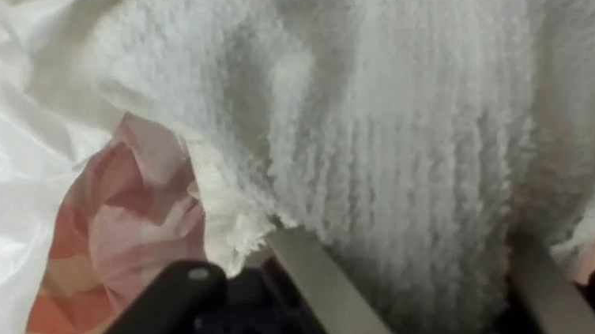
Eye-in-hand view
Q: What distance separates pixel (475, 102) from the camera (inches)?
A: From where the picture was taken, pixel (475, 102) is about 4.9 in away.
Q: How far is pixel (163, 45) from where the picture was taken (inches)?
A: Along the camera's viewing axis, pixel (163, 45) is 5.7 in out.
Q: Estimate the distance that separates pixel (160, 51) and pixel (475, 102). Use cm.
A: The Euclidean distance from pixel (160, 51) to pixel (475, 102) measures 7.6 cm.
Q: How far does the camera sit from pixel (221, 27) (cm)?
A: Pixel (221, 27) sits 13.9 cm from the camera.
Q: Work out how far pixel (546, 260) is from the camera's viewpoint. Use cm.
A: Relative to the camera, pixel (546, 260) sits at a depth of 11.8 cm.
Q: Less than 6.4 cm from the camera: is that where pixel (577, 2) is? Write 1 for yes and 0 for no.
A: 0
